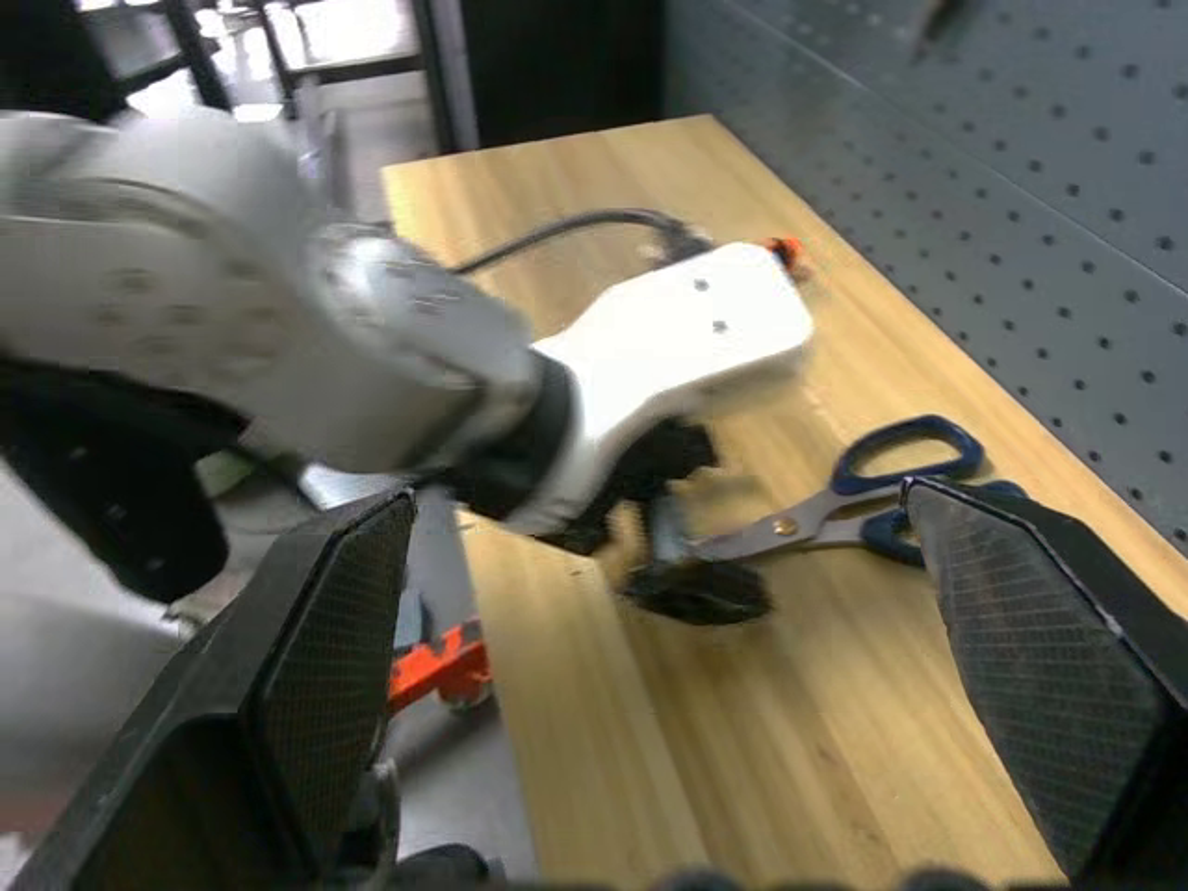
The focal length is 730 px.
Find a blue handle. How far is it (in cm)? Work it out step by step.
Location: (938, 427)
Edge pixels: (838, 463), (977, 441)
Apparent size = √((977 − 838)² + (463 − 441)²) = 141 px
Real size ≈ 6.9 cm
Distance = focal length × real size ÷ apparent size = 730 × 6.9 ÷ 141 = 35.7 cm
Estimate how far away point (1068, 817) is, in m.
0.070
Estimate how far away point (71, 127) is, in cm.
14.7
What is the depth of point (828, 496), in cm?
33.0
